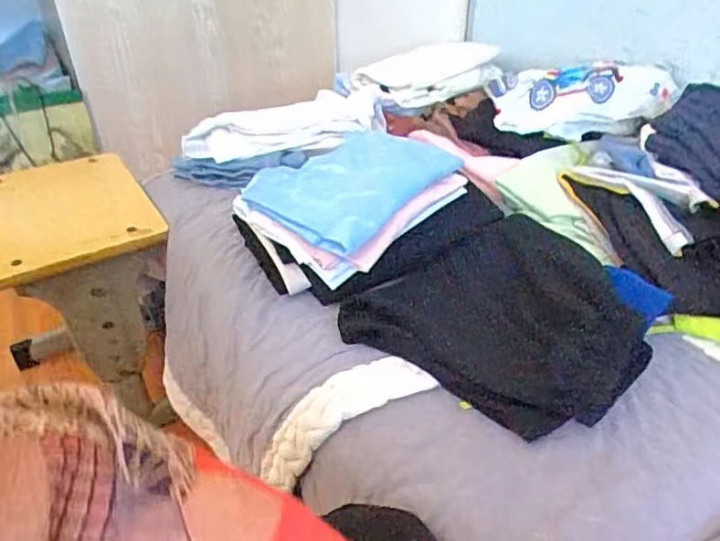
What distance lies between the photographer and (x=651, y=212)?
2.040ft

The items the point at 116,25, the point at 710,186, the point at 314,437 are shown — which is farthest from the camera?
the point at 116,25

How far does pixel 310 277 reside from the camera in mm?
616

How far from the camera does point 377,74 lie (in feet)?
3.563

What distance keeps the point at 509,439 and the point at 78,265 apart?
608mm

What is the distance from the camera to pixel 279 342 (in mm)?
596

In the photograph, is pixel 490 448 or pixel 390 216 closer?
pixel 490 448

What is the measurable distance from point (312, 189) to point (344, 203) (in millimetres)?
60

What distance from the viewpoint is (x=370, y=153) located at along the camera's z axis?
2.222ft

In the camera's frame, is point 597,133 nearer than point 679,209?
No

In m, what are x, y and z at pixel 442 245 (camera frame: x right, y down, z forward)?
(0.085, -0.026, 0.594)

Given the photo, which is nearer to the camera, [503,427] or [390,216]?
[503,427]

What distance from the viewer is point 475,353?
1.701 ft

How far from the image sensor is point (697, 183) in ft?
2.177

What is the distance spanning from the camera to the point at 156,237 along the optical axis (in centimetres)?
80.0

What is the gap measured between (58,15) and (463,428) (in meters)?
1.741

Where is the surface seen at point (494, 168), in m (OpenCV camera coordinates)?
(0.176, -0.133, 0.756)

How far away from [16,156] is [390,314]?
1.275 m

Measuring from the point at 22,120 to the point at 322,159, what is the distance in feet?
3.679

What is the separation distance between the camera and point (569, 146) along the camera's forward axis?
80.4 centimetres

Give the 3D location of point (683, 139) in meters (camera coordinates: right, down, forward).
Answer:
(0.387, -0.157, 0.691)

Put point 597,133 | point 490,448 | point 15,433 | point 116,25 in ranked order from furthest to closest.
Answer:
1. point 116,25
2. point 597,133
3. point 490,448
4. point 15,433

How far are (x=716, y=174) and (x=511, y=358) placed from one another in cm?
36.5
